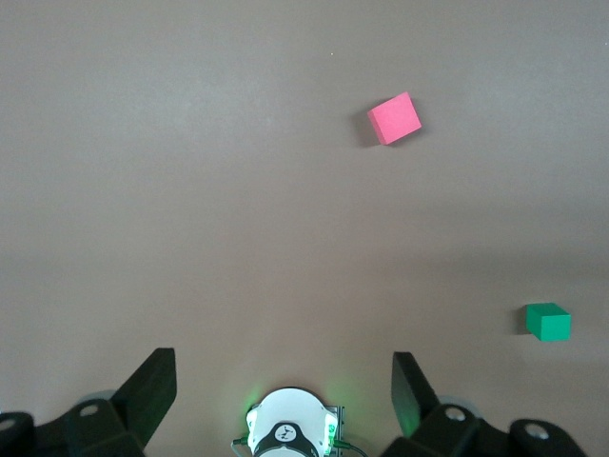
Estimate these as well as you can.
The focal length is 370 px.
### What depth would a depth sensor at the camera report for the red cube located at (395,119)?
Roughly 56.8 centimeters from the viewpoint.

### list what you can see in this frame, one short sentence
A pink cube and a green cube on a plain grey-beige surface, with black gripper fingers and a white rounded device with green lights at the bottom edge.

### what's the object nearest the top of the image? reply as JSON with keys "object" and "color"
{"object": "cube", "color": "pink"}

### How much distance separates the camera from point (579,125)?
61.3 centimeters from the camera.

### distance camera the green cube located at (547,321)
It's about 64.3 centimeters away.

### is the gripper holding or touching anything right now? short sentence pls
No, the gripper is open and isn't holding or touching anything.

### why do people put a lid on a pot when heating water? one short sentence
The lid traps heat and steam, so the water boils faster.

